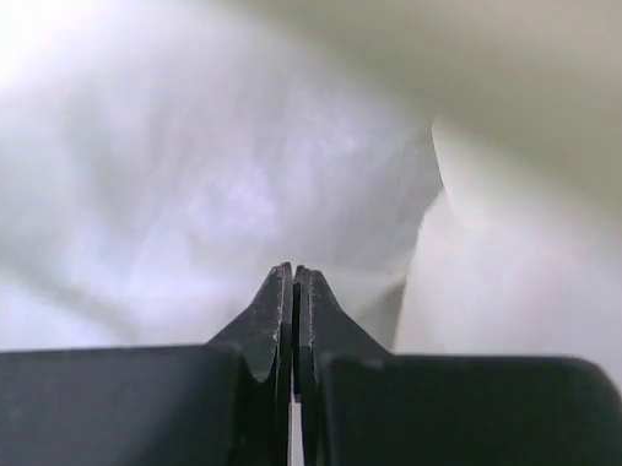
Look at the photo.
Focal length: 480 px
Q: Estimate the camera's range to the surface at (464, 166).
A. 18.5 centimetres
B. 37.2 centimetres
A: A. 18.5 centimetres
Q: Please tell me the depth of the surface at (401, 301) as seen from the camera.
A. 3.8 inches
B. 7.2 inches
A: B. 7.2 inches
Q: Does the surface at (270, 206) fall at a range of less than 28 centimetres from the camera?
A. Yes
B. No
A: A. Yes
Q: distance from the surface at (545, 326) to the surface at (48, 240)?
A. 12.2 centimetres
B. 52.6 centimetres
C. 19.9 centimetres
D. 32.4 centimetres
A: C. 19.9 centimetres
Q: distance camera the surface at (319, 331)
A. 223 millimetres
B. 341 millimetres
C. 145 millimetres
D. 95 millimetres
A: D. 95 millimetres
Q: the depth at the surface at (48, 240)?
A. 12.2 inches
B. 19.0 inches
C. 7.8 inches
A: C. 7.8 inches
